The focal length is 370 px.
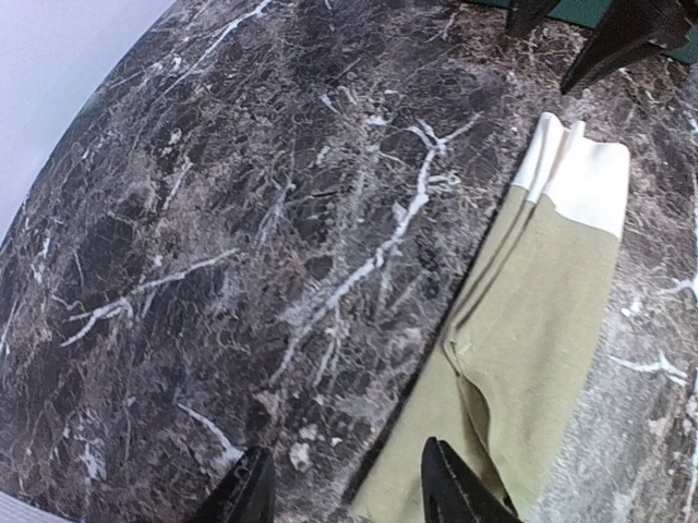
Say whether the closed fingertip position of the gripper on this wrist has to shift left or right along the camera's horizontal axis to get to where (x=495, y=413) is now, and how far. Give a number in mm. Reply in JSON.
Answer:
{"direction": "right", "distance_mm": 77}

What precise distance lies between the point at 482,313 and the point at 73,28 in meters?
0.48

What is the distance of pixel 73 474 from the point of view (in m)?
0.20

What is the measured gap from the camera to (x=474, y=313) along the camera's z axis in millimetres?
189

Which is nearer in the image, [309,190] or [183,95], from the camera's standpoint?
[309,190]

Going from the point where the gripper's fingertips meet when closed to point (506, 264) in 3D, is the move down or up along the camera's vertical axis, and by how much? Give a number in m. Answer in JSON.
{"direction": "up", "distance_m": 0.053}

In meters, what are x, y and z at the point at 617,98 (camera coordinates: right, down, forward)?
(0.235, -0.139, 0.234)

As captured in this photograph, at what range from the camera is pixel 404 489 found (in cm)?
17.6

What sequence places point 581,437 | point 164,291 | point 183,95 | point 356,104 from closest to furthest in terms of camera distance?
point 581,437
point 164,291
point 356,104
point 183,95

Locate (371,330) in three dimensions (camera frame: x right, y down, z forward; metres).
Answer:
(0.018, 0.038, 0.208)

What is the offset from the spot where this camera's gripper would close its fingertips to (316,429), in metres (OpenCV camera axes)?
(-0.015, 0.039, 0.102)

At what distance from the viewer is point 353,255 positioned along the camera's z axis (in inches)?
8.82

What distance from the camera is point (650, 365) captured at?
0.567 feet

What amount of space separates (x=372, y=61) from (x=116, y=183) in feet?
0.78

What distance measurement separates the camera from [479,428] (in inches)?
6.81

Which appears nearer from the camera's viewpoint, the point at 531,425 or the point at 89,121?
the point at 531,425

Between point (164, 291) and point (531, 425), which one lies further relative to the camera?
point (164, 291)

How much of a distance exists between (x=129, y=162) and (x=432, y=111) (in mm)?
251

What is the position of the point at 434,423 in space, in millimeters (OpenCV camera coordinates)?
(50, 85, 182)

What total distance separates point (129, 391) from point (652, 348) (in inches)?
13.60

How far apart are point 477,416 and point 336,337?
9.0 cm

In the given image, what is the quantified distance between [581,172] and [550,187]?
33mm

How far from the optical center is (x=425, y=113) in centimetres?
25.0

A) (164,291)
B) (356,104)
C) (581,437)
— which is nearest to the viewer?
(581,437)

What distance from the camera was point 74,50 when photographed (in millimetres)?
304

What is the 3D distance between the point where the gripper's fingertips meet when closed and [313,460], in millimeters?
113

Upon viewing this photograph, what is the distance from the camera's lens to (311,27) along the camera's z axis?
0.985 ft
